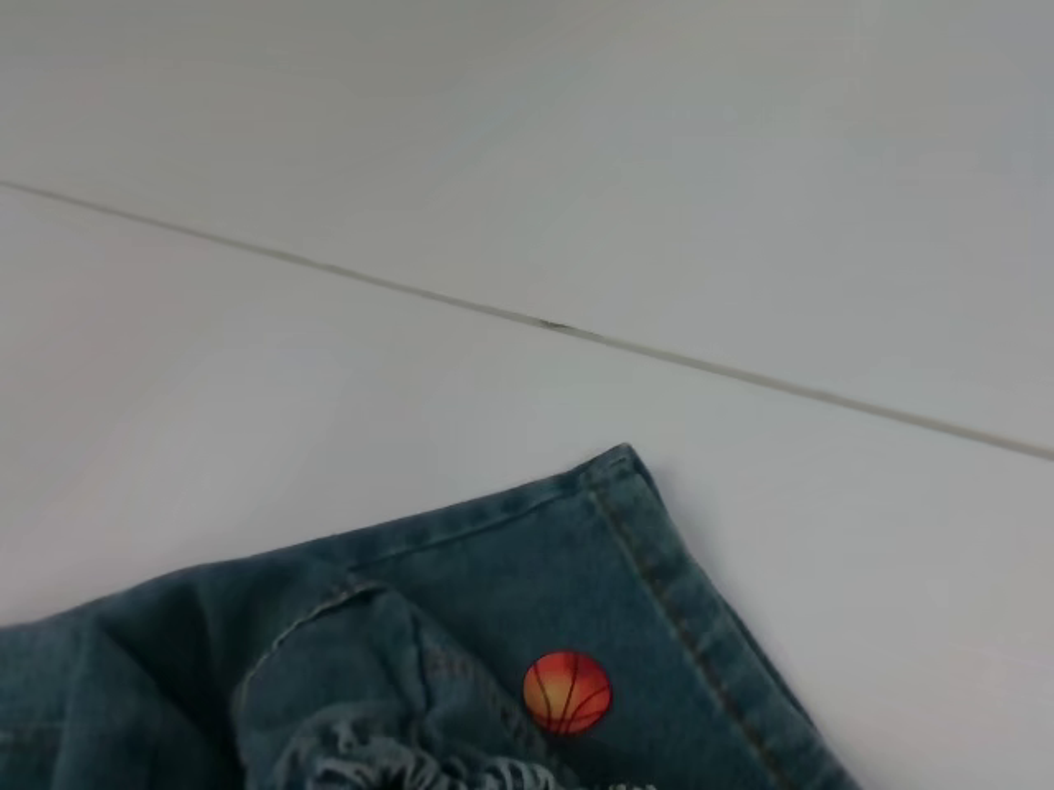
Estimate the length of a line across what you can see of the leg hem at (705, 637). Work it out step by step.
True size: about 2.0 cm
Endpoints: (685, 651), (736, 617)
Size in pixels = sqrt((736 - 685)^2 + (651 - 617)^2) = 61 px
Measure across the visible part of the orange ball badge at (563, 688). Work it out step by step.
True size: about 2.7 cm
Endpoints: (536, 660), (597, 722)
Size in pixels = sqrt((597 - 536)^2 + (722 - 660)^2) = 87 px
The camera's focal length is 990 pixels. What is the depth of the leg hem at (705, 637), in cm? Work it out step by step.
Depth = focal length * true size / size in pixels = 990 * 2.0 / 61 = 32.5 cm
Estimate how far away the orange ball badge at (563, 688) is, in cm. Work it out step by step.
Depth = focal length * true size / size in pixels = 990 * 2.7 / 87 = 30.7 cm
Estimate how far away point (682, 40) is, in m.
0.589
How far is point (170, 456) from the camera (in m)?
0.400
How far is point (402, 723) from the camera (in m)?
0.261
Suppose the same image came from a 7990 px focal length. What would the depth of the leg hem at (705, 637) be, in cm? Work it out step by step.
Depth = focal length * true size / size in pixels = 7990 * 2.0 / 61 = 262.0 cm
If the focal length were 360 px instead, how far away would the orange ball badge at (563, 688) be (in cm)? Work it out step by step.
Depth = focal length * true size / size in pixels = 360 * 2.7 / 87 = 11.2 cm
